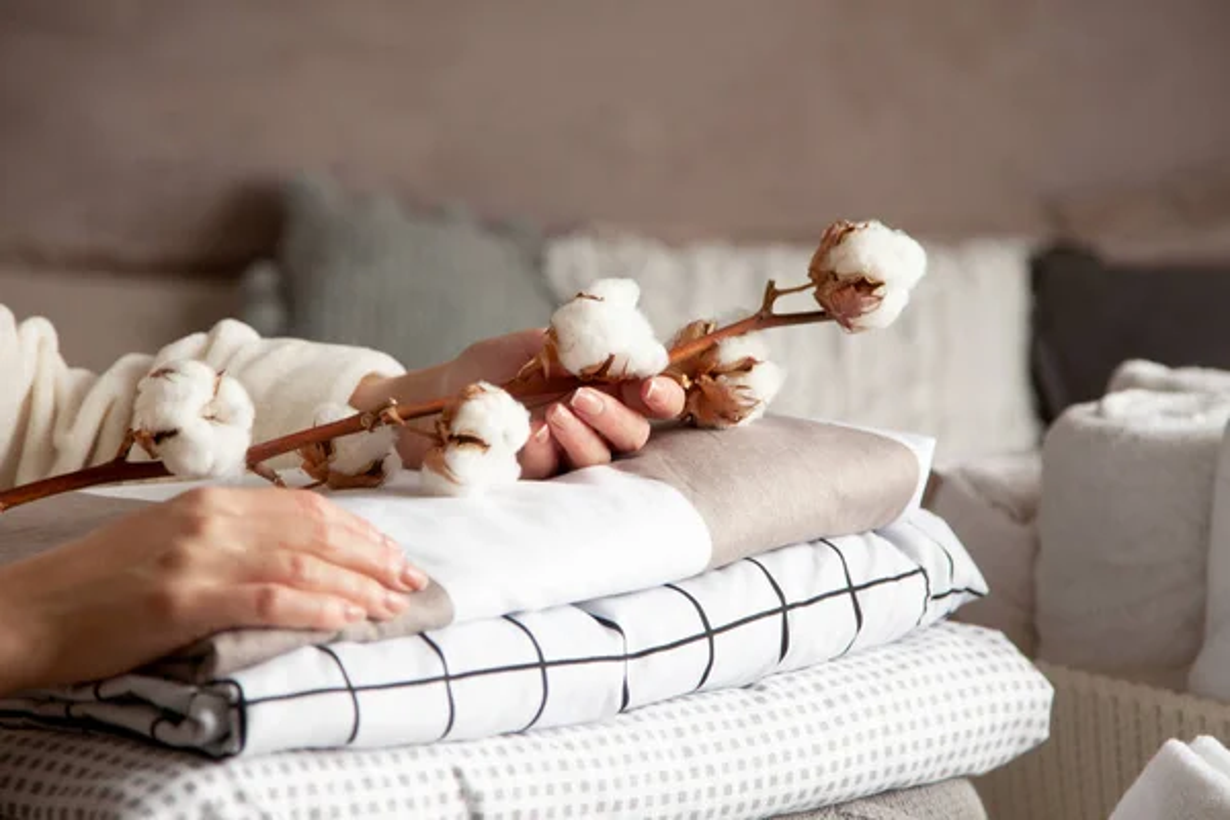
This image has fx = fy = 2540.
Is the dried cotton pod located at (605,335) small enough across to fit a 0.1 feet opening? No.
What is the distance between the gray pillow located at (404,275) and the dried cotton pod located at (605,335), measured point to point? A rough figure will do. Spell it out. Three feet.
